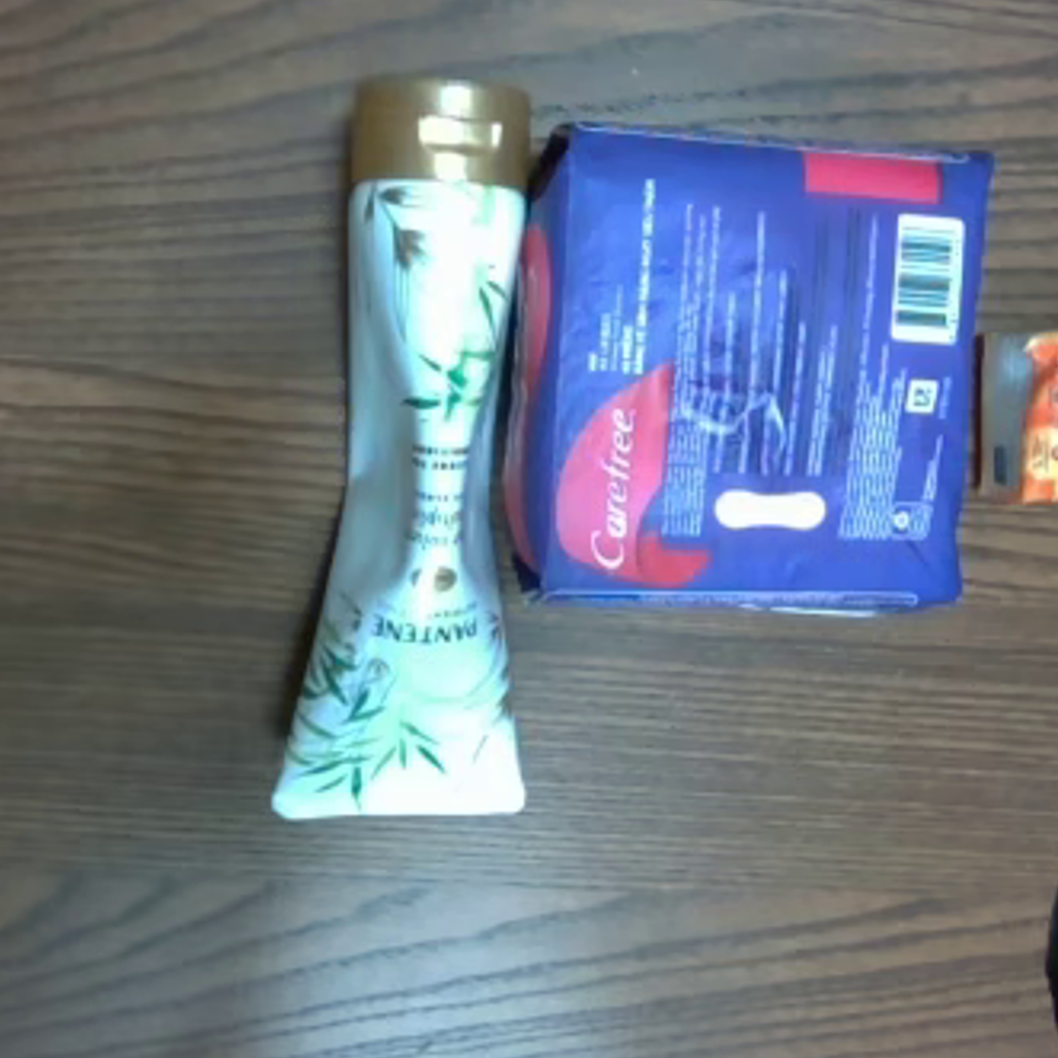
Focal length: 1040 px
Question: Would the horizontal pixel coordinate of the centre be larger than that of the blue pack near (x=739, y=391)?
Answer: no

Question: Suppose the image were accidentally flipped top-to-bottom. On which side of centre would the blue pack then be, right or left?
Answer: right

